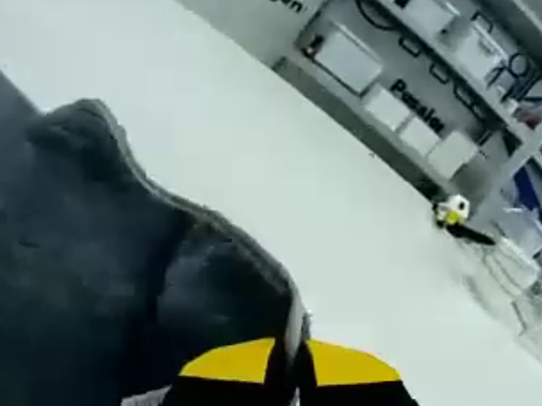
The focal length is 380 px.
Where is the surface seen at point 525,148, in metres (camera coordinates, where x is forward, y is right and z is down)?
(1.866, 1.510, -0.294)

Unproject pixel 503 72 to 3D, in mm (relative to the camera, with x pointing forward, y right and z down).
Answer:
(2287, 1722, -938)

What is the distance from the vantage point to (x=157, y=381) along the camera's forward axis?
16.3 centimetres

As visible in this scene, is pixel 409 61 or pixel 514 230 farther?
pixel 409 61

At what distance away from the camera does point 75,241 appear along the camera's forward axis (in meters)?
0.188

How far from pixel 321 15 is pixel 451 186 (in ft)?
4.734

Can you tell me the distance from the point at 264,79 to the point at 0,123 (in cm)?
68.5

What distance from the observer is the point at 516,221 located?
6.624 feet

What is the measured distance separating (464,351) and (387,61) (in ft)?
7.761

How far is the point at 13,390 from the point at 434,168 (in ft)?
7.582

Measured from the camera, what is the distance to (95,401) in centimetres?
13.9

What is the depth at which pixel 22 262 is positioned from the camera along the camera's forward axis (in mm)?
164

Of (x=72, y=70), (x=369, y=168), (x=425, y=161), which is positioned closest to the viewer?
(x=72, y=70)

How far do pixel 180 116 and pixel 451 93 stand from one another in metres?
2.522

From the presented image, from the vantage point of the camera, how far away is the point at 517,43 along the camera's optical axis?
7.088 ft

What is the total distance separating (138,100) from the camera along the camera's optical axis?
394 mm

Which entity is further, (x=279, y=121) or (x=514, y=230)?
(x=514, y=230)

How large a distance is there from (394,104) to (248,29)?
3.926 feet

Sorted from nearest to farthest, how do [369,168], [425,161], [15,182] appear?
[15,182], [369,168], [425,161]

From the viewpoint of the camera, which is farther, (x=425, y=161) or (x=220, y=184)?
(x=425, y=161)

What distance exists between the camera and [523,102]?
91.24 inches

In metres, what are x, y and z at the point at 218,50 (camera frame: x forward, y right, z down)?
(0.774, -0.117, -0.332)

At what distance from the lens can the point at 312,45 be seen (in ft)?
7.199
